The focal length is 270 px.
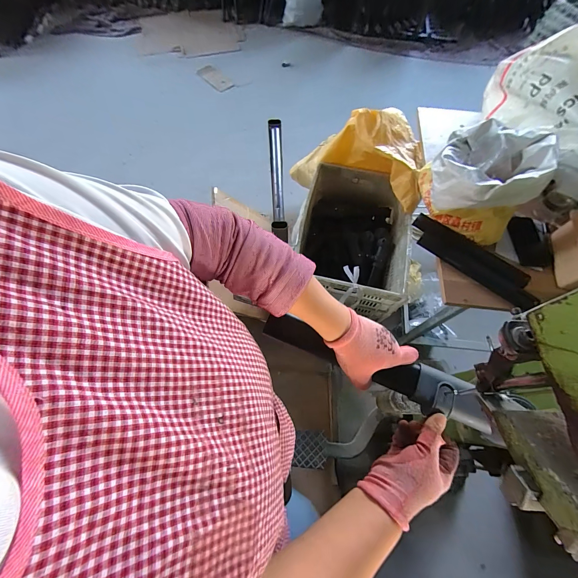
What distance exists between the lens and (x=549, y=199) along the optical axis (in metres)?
0.794

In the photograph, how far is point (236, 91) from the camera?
7.641 feet

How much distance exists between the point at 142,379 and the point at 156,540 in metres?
0.090

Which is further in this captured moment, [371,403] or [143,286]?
[371,403]

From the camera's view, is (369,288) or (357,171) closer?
(369,288)

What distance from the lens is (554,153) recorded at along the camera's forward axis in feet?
1.949

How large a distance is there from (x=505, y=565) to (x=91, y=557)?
1.586 meters

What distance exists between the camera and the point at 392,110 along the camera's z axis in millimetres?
1173

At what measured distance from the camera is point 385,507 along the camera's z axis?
303 millimetres

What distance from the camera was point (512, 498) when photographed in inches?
7.74

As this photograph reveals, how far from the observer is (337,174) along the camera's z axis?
1.413 m

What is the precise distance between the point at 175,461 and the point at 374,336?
0.273m

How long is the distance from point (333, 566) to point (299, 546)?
4.2 centimetres

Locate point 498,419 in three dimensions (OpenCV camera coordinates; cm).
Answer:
(18.5, 11.5, 24.2)

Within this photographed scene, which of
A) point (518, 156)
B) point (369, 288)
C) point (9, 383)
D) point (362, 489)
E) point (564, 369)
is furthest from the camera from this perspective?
point (369, 288)

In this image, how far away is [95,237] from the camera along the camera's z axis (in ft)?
0.623

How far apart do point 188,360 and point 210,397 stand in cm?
3.5

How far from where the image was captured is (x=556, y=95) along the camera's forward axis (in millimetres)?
673

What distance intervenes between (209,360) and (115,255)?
0.107m

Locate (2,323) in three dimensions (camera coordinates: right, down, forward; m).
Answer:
(-0.148, 0.018, 0.141)

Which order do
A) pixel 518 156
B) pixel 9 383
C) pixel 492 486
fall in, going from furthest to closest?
pixel 492 486 > pixel 518 156 > pixel 9 383

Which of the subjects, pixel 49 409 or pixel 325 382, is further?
pixel 325 382

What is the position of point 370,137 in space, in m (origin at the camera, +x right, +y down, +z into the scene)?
(0.331, -0.617, 1.120)
